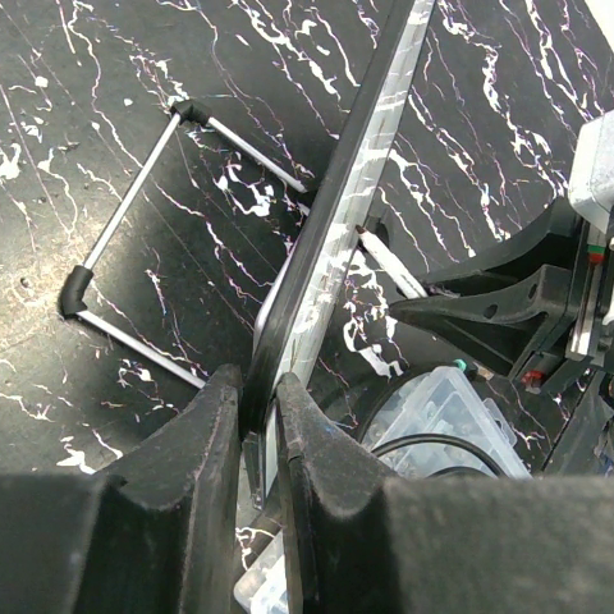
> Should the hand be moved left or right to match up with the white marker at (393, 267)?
Right.
